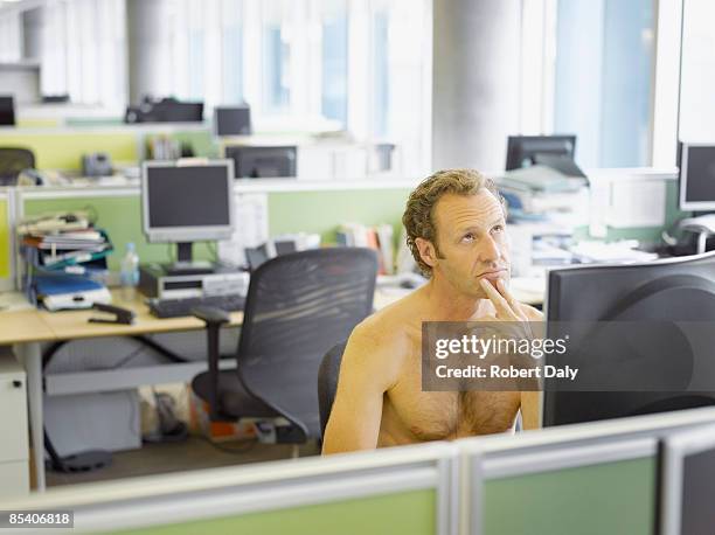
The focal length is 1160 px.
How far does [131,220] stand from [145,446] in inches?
36.5

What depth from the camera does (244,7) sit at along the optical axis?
46.0 ft

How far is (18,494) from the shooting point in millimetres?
1028

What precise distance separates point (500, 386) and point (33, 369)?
7.78ft

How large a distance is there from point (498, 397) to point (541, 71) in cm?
618

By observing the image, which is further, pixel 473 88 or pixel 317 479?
pixel 473 88

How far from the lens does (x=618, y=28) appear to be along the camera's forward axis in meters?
7.37

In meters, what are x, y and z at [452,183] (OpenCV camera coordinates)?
(0.17, -0.15, 2.10)

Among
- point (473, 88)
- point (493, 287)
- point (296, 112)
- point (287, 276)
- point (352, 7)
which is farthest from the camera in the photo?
point (296, 112)

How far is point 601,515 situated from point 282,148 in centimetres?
524

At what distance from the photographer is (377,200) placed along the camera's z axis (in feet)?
15.7

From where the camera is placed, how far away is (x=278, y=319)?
3.60 m

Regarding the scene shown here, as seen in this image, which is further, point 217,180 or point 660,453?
point 217,180

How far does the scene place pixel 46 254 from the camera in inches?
163

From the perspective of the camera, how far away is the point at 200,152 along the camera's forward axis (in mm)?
8609

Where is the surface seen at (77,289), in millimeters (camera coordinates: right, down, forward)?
(-998, 77, 4141)

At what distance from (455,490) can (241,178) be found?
5.16m

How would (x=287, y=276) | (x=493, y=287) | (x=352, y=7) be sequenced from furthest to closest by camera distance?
(x=352, y=7) > (x=287, y=276) > (x=493, y=287)

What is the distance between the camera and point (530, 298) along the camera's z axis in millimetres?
4227

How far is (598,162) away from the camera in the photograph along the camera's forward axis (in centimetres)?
766

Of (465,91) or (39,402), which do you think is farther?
(465,91)

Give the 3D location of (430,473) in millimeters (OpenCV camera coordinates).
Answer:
(74, 210, 1182)

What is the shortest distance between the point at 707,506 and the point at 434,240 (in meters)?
0.89
